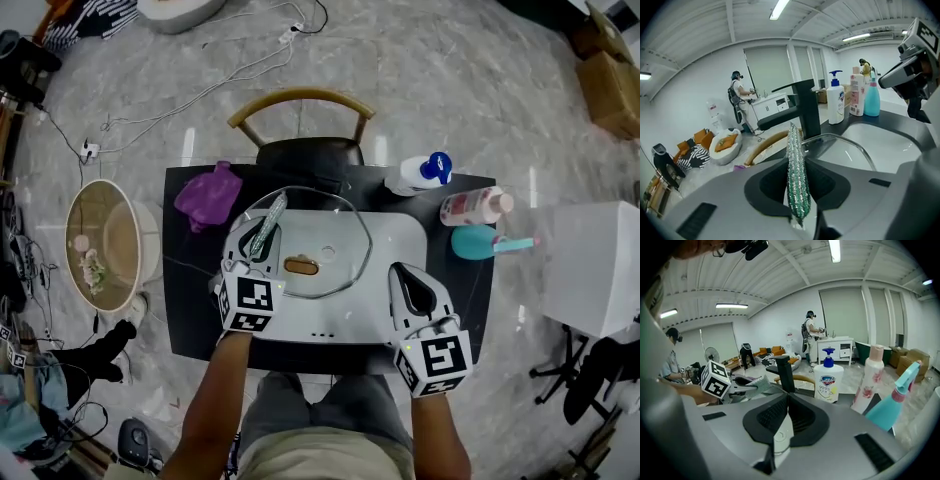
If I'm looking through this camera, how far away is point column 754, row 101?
1.90 m.
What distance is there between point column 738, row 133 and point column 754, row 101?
0.90 m.
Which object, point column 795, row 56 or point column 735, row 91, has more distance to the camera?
Point column 795, row 56.
